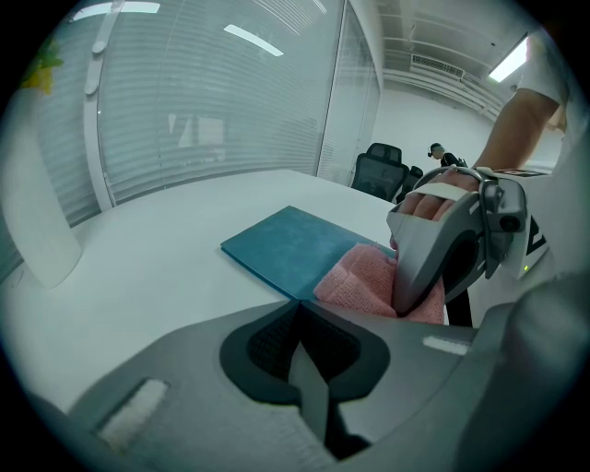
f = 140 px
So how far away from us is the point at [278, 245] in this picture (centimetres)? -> 16.7 centimetres
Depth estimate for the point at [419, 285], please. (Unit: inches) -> 3.2 inches
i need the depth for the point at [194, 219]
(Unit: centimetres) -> 19.1 centimetres
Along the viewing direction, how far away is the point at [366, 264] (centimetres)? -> 10.7 centimetres
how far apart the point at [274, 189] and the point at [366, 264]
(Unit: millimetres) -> 320 millimetres
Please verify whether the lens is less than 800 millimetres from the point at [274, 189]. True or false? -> true
